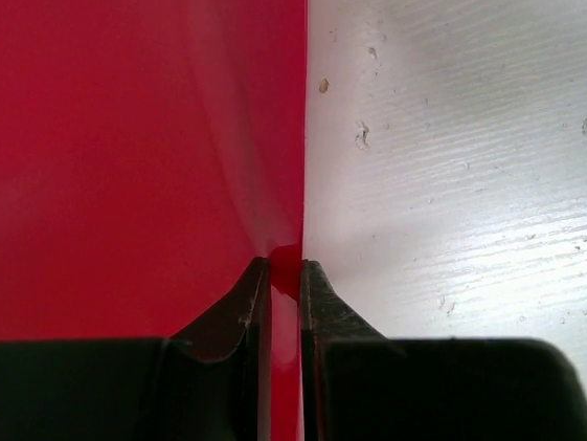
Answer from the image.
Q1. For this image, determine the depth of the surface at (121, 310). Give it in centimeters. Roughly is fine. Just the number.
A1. 21

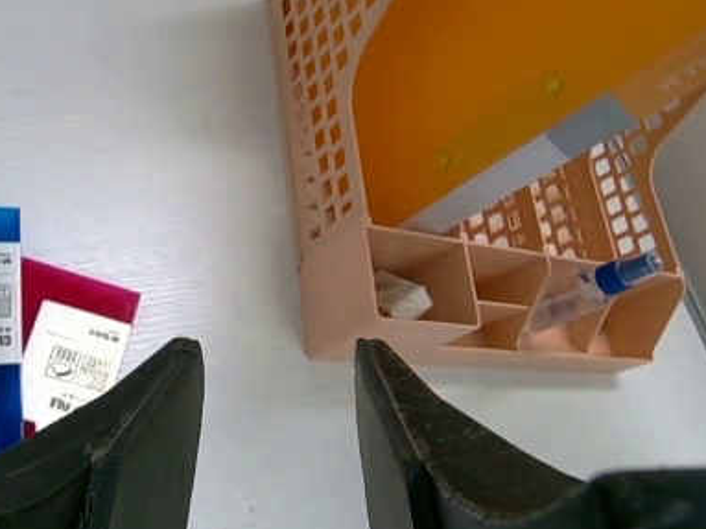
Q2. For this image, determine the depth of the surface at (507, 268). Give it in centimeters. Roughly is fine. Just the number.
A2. 53

